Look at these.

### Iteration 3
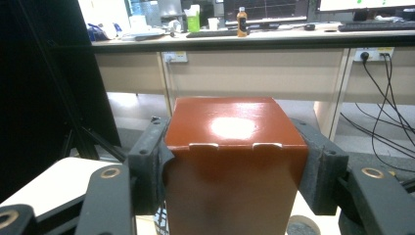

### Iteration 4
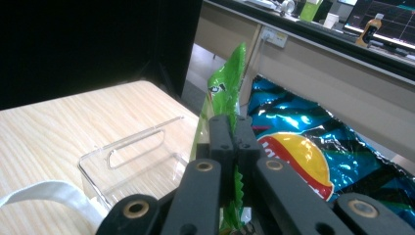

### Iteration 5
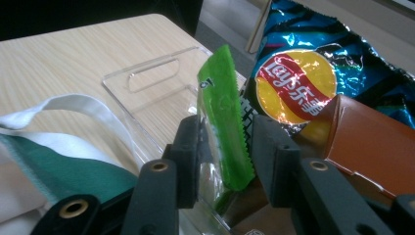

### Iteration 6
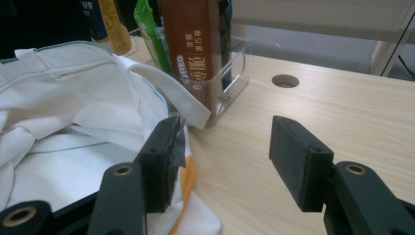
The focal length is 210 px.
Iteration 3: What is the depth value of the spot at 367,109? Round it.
177 cm

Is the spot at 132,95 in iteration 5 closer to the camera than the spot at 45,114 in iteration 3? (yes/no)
yes

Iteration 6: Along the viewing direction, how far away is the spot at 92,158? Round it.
28 cm

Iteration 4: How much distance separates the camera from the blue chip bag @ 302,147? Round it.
15 cm

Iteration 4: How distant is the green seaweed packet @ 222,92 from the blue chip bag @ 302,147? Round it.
7 cm

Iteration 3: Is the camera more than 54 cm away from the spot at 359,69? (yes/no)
yes

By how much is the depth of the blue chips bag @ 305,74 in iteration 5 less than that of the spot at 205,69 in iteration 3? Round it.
132 cm

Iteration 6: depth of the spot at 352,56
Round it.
176 cm

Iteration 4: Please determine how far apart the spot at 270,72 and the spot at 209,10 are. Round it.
66 cm

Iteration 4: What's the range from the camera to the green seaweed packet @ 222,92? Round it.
13 cm

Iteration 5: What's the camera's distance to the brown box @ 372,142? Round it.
9 cm

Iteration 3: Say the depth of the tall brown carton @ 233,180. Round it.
8 cm

